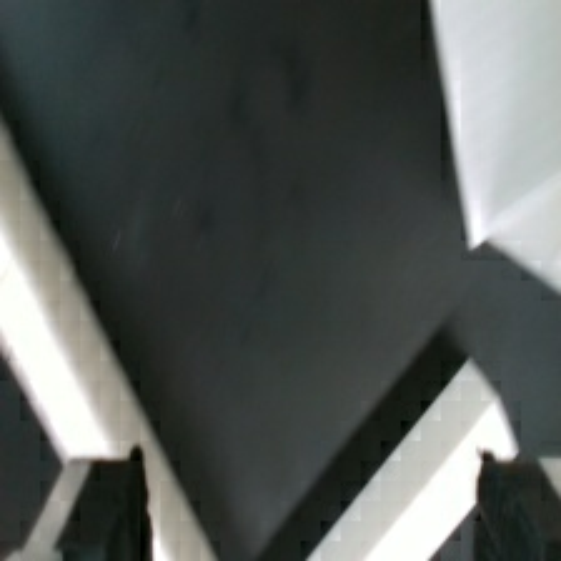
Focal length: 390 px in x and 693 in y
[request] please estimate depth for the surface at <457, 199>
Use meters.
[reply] 0.206 meters
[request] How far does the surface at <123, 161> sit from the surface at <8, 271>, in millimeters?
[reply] 58 millimeters
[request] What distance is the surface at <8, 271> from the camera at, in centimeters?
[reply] 17.8 centimeters
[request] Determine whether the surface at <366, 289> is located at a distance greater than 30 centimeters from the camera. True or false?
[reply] false
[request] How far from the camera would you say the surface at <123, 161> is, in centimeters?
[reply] 20.1 centimeters
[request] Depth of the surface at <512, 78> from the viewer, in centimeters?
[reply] 19.7 centimeters
